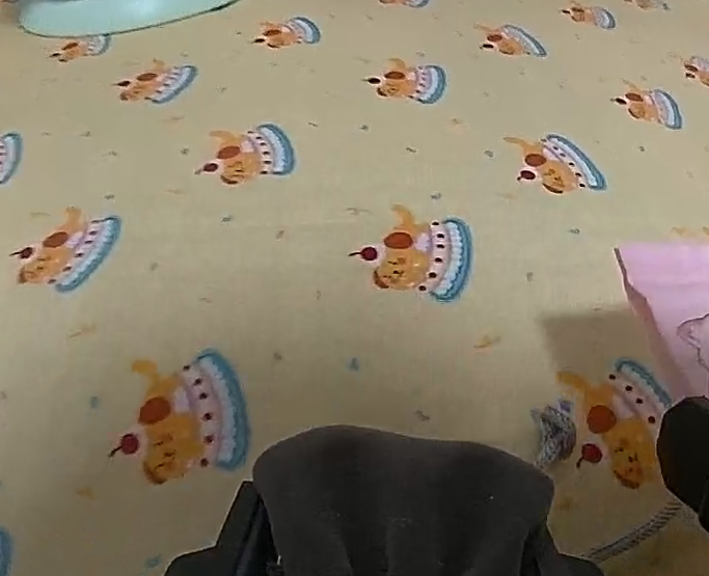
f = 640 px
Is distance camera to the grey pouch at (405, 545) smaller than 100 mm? Yes
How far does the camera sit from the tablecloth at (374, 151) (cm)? Maybe 23.9 cm.
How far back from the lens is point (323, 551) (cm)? Roughly 8.7 cm.
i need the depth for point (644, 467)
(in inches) 5.8 in, roughly.
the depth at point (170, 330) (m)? Point (170, 330) sits about 0.178 m away.
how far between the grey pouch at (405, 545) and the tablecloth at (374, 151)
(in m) I get 0.177 m.
